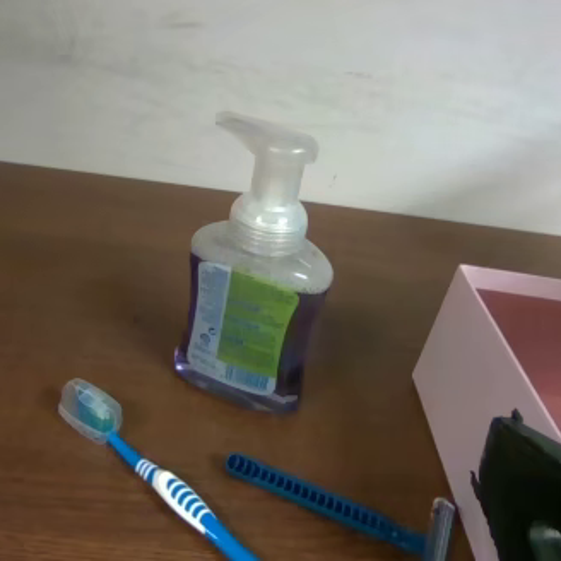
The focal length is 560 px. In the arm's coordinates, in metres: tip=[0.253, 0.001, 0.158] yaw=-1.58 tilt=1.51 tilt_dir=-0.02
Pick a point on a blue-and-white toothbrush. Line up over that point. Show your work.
Blue-and-white toothbrush: at (91, 414)
Spot straight below the gripper: below the picture
Error right in the picture ≈ -0.046 m
Error up in the picture ≈ 0.152 m
Picture right, in the arm's axes = (cos(yaw), sin(yaw)) = (cos(-1.58), sin(-1.58)) = (-0.009, -1.000)
Picture up, in the arm's axes = (-sin(yaw), cos(yaw)) = (1.000, -0.009)
Move = error right × picture right + error up × picture up = -0.046 × (-0.009, -1.000) + 0.152 × (1.000, -0.009) = (0.152, 0.045) m
Goal = tip + move = (0.253, 0.001) + (0.152, 0.045) = (0.405, 0.046) m
Distance to move = √(0.152² + 0.045²) = 0.159 m
Lined up before the move (within 0.02 m)? 0.159 ≥ 0.02, so no
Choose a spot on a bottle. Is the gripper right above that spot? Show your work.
Bottle: at (262, 272)
Spot straight below the gripper: below the picture
Error right in the picture ≈ 0.034 m
Error up in the picture ≈ 0.182 m
Picture right, in the arm's axes = (cos(yaw), sin(yaw)) = (cos(-1.58), sin(-1.58)) = (-0.009, -1.000)
Picture up, in the arm's axes = (-sin(yaw), cos(yaw)) = (1.000, -0.009)
Move = error right × picture right + error up × picture up = 0.034 × (-0.009, -1.000) + 0.182 × (1.000, -0.009) = (0.182, -0.036) m
Goal = tip + move = (0.253, 0.001) + (0.182, -0.036) = (0.435, -0.035) m
Distance to move = √(0.182² + (-0.036)²) = 0.186 m
Lined up (within 0.02 m)? 0.186 ≥ 0.02, so no
